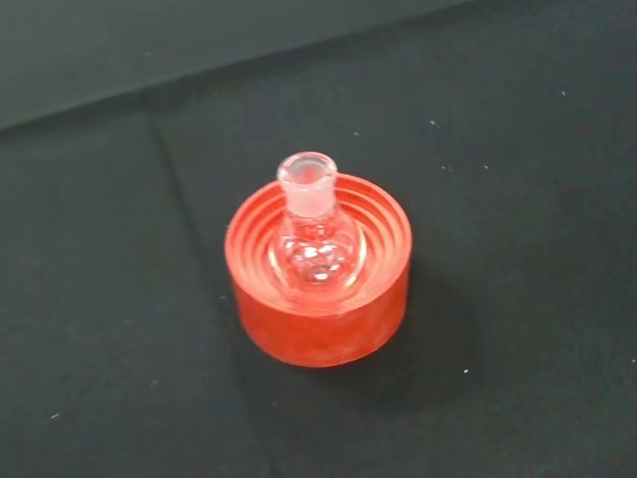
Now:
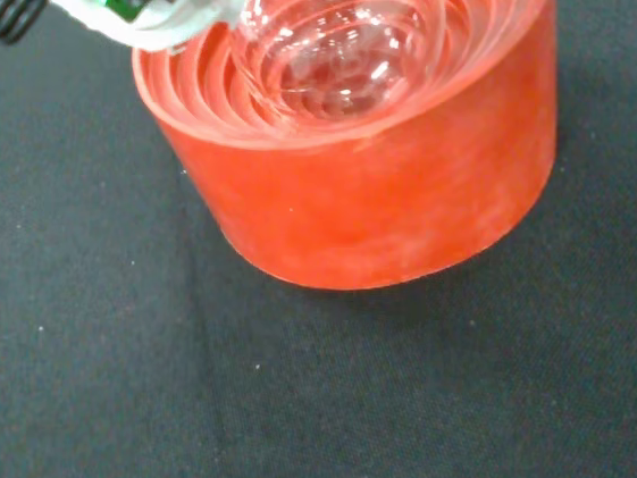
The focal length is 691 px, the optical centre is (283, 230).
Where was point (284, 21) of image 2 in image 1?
[297, 247]
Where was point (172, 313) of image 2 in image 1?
[226, 374]
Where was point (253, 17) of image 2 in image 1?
[284, 245]
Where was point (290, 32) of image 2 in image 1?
[299, 252]
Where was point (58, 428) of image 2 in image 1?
[176, 429]
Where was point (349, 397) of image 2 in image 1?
[317, 416]
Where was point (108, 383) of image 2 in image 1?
[198, 408]
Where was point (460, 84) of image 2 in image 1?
[375, 295]
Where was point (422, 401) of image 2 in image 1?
[349, 418]
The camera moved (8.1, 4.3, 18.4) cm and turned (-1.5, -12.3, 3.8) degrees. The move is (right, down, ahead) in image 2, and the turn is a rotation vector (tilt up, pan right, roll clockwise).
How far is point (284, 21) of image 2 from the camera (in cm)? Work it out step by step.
Match in image 1: (297, 247)
Lens distortion: small
Corrected for the turn = (297, 247) rotated by (1.5, 12.3, -3.8) degrees = (449, 223)
Parallax in y = 223 − 21 = 202 px
Pixels from centre = 223 − 230 = -7 px
Depth = (focal length × move down − pixels from centre × move ahead) / parallax = (691 × 4.3 − (-7) × 18.4) / 202 = (2971.3 − (-128.8)) / 202 = 3100.1 / 202 = 15.3 cm
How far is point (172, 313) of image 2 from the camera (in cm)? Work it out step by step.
Match in image 1: (226, 374)
Lens distortion: small
Corrected for the turn = (226, 374) rotated by (1.5, 12.3, -3.8) degrees = (384, 355)
Parallax in x = 384 − 172 = 212 px
Pixels from centre = 384 − 283 = 101 px
Depth = (focal length × move right − pixels from centre × move ahead) / parallax = (691 × 8.1 − 101 × 18.4) / 212 = (5597.1 − 1858.4) / 212 = 3738.7 / 212 = 17.6 cm
